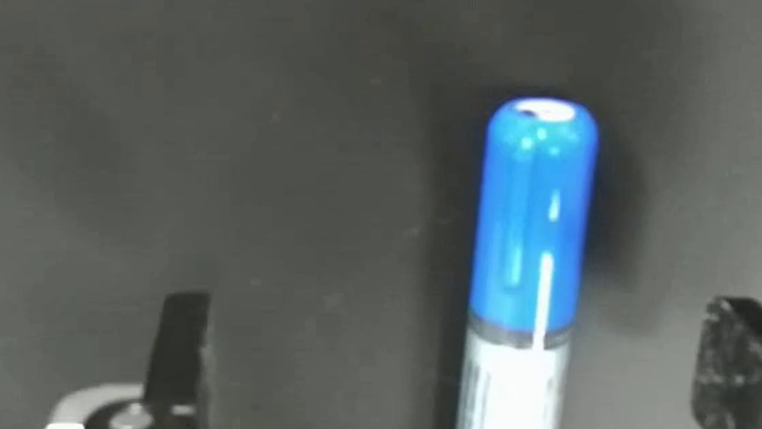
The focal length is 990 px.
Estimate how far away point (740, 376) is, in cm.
14.8
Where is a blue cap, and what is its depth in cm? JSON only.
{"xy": [540, 147], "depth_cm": 15.8}
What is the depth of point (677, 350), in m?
0.189
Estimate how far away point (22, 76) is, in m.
0.176
